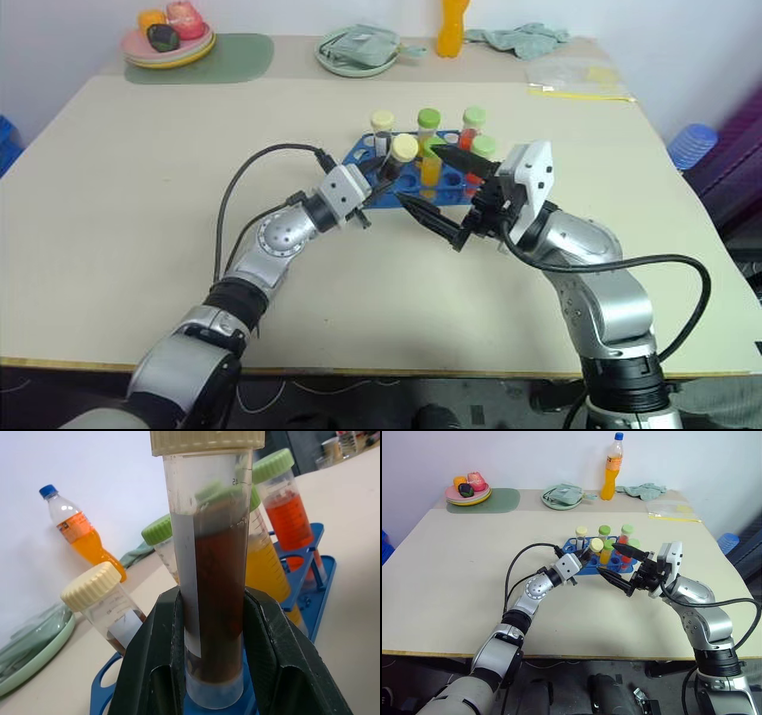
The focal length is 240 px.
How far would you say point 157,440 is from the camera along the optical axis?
0.066m

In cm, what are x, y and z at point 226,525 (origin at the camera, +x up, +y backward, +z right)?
(1.4, -7.1, 1.1)

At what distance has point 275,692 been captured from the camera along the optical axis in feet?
0.202

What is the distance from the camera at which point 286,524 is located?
0.197 m

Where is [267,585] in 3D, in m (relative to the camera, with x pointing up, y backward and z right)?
(-0.007, -0.149, 0.049)

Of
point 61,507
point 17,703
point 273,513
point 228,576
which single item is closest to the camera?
point 228,576

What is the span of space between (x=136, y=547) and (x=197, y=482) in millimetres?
709

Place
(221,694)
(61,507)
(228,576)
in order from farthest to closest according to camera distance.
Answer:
1. (61,507)
2. (221,694)
3. (228,576)

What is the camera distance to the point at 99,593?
139 mm

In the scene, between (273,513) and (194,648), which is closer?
(194,648)

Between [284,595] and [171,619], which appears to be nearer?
[171,619]

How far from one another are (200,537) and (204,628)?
1.31 inches

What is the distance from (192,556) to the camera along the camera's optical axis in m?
0.075

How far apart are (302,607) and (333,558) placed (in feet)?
0.249

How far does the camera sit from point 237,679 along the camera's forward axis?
0.325 ft

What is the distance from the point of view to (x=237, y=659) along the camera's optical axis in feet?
0.310

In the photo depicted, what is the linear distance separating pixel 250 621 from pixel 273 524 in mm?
149

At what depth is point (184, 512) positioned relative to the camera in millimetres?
71

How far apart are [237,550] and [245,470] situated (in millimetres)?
24

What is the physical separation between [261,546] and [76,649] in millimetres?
387

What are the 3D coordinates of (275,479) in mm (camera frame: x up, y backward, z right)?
(74, -183, 67)

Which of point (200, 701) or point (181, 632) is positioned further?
point (200, 701)

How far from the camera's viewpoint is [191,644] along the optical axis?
0.091m
